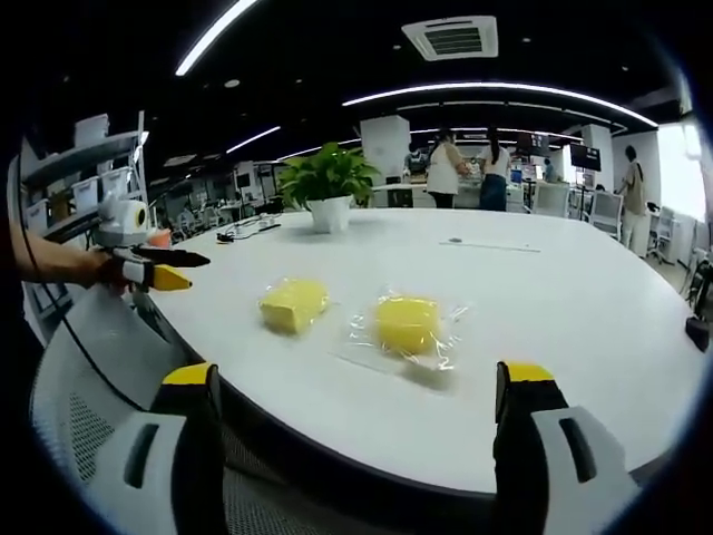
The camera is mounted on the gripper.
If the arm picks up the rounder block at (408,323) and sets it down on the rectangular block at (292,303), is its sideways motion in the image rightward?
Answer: no
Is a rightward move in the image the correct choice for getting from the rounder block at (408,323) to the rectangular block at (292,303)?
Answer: no
